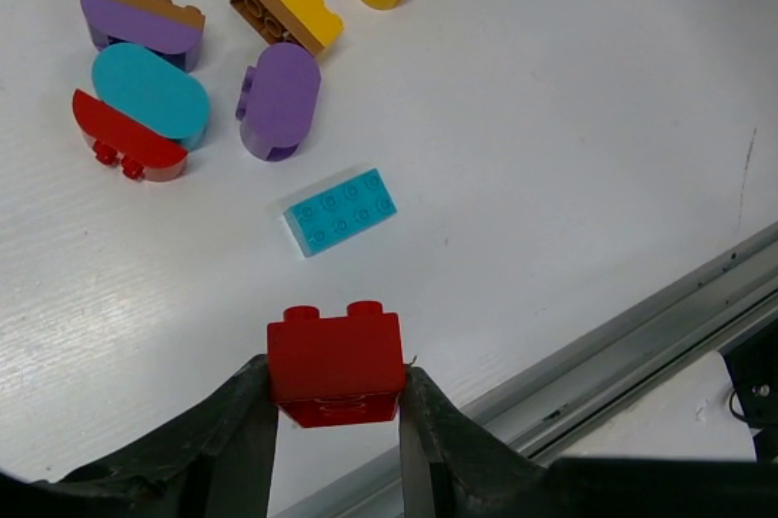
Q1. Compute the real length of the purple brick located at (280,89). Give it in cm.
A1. 6.7

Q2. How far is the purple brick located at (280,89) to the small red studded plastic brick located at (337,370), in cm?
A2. 24.2

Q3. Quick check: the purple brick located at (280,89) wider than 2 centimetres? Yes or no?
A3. yes

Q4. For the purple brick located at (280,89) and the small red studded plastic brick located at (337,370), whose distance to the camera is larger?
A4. purple brick

